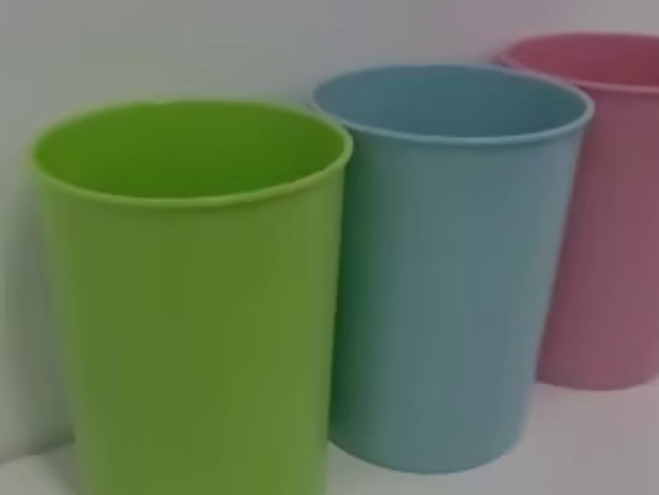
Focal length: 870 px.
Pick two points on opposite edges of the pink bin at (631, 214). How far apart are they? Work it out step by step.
Real span ≈ 26.8 cm
Opposite edges: (623, 34), (623, 389)
Span in pixels = 389 - 34 = 355 px
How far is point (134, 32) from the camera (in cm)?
50.3
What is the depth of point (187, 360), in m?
0.425
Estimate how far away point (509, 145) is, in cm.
45.2
